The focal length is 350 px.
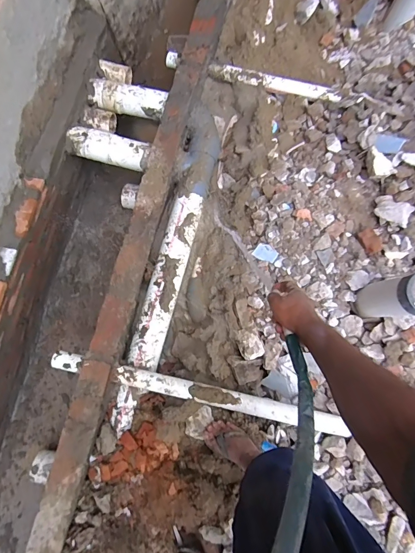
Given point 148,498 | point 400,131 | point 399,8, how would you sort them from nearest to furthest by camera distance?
1. point 148,498
2. point 400,131
3. point 399,8

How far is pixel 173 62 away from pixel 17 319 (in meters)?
1.255

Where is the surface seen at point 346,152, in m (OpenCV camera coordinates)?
(0.529, -0.476, 1.326)

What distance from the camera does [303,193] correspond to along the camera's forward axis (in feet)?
4.278

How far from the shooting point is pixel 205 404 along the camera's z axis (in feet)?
4.033

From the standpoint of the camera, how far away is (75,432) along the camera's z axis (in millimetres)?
1146

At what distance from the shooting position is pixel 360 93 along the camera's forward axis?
1414mm

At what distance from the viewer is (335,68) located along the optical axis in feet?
5.189

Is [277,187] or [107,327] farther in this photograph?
[277,187]

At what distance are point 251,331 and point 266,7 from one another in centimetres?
149.5

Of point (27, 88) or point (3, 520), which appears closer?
point (27, 88)

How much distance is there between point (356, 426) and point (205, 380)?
90.5 cm

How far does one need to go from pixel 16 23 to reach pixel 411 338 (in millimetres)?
1593

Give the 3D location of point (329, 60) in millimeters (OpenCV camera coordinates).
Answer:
(568, -1012, 1610)

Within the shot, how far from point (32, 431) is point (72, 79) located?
1.482m

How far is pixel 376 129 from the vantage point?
4.232 feet

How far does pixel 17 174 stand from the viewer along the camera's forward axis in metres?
1.247

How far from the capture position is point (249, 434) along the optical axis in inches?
47.86

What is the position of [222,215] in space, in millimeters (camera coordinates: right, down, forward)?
(55, -236, 1355)

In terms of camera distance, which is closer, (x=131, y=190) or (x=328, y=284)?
(x=328, y=284)

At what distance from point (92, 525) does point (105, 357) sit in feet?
1.751

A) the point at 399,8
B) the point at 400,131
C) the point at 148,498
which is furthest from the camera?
the point at 399,8

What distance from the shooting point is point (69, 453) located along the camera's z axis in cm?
113.2
